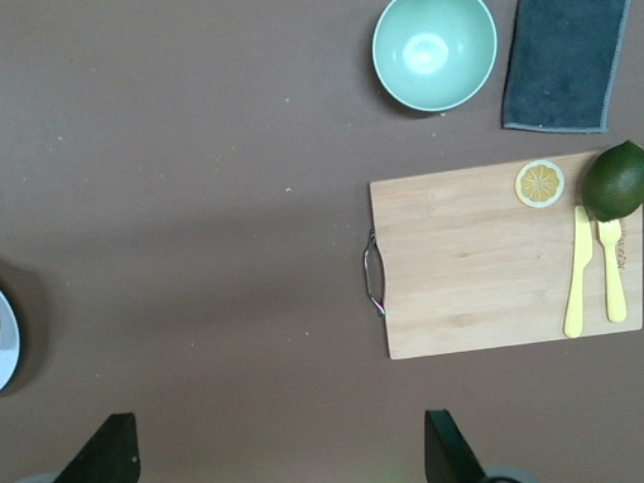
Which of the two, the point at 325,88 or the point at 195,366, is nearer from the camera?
the point at 325,88

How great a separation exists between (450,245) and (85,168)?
467mm

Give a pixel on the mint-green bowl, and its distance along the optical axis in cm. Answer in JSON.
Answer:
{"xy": [435, 46], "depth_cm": 56.4}

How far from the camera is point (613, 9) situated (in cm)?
55.6

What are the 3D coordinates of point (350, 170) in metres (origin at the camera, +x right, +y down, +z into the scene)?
(0.035, -0.087, 0.603)

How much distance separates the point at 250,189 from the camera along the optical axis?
23.97 inches

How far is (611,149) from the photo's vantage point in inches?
21.65

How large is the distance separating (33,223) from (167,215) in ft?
0.582

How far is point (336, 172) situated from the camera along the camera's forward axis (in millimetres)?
603

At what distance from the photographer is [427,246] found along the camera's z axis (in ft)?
2.011

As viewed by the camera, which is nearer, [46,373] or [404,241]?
[404,241]

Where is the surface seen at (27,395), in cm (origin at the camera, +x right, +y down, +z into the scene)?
(-41.5, 21.7, 67.5)

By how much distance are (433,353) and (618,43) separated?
1.416 ft

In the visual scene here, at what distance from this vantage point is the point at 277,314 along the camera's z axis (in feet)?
2.110

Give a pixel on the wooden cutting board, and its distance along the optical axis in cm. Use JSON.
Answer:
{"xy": [501, 254], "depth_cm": 61.4}

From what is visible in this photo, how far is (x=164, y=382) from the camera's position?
2.186ft

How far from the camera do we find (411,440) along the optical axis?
2.225 feet

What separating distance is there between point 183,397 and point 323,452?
210 millimetres
